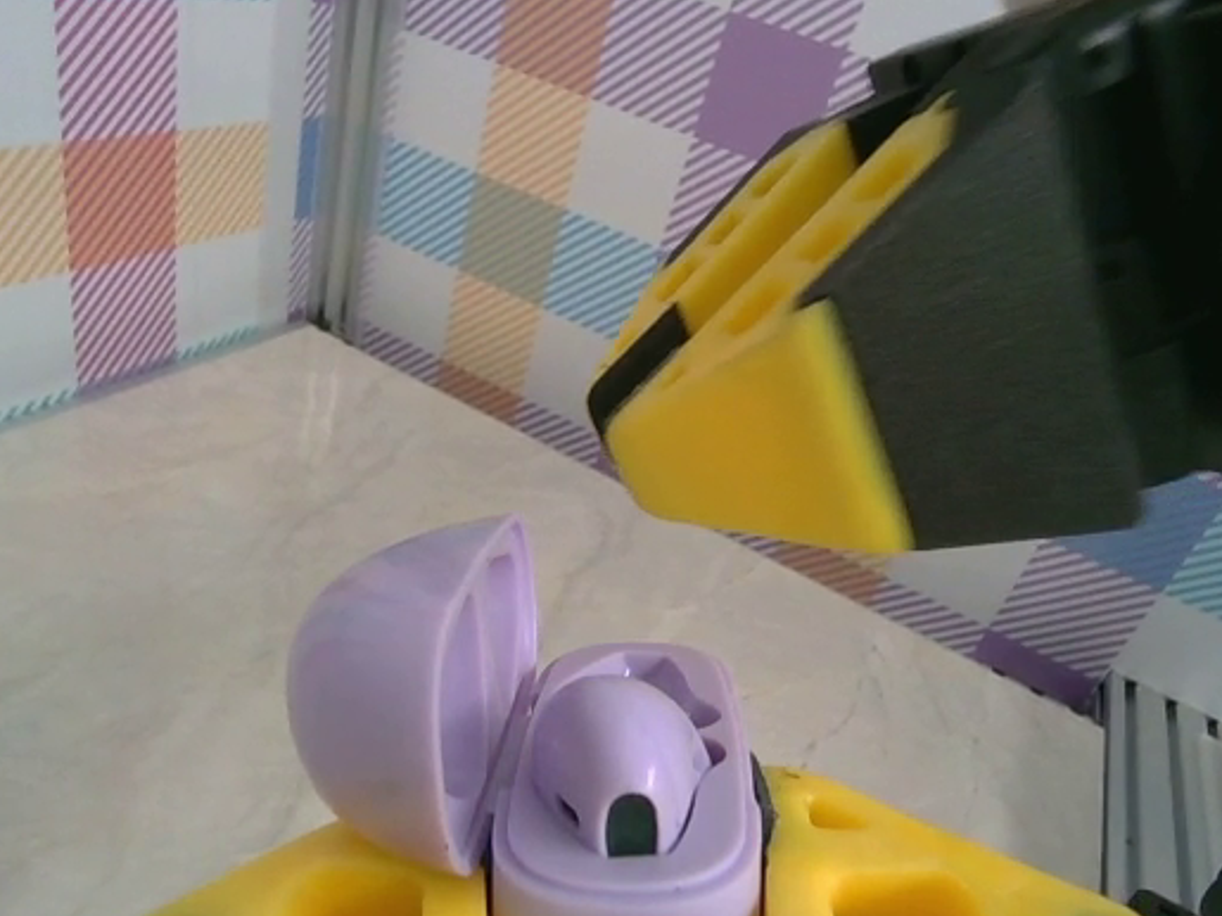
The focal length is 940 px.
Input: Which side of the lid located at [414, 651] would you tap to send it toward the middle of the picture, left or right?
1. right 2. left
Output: 2
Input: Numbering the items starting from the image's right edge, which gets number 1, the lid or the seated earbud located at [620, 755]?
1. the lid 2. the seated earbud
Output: 2
